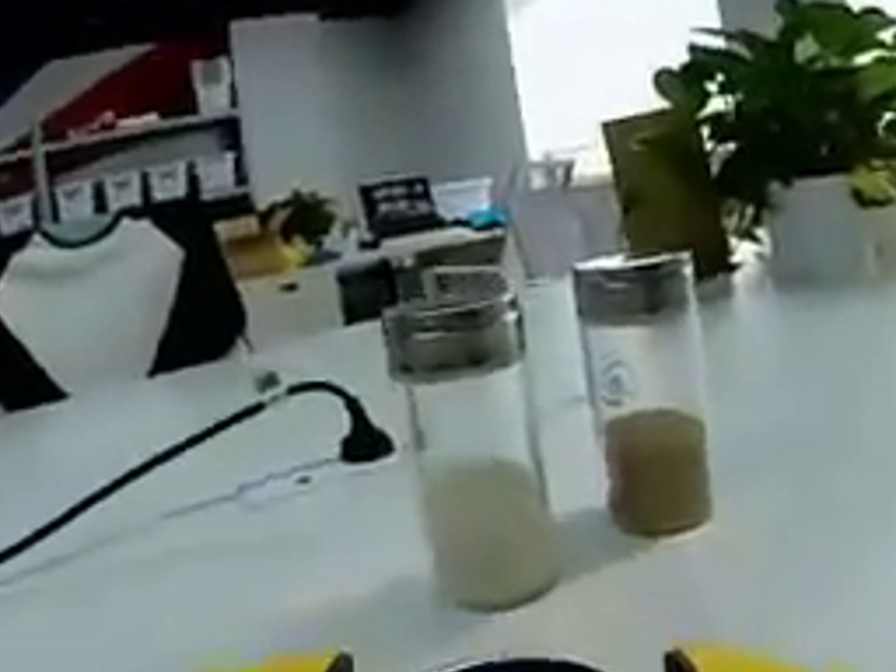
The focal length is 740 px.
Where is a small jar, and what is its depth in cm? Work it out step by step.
Position in the image: (638, 302)
Opposite edges: (631, 257), (663, 532)
Size in pixels = √((663 − 631)² + (532 − 257)²) = 277 px
Actual size ≈ 12.5 cm
Depth = focal length × actual size / size in pixels = 740 × 12.5 / 277 = 33.4 cm
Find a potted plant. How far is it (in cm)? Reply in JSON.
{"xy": [810, 110], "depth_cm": 80.1}
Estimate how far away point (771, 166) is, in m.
0.845
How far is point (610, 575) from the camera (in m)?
0.295
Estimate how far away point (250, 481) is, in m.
0.471
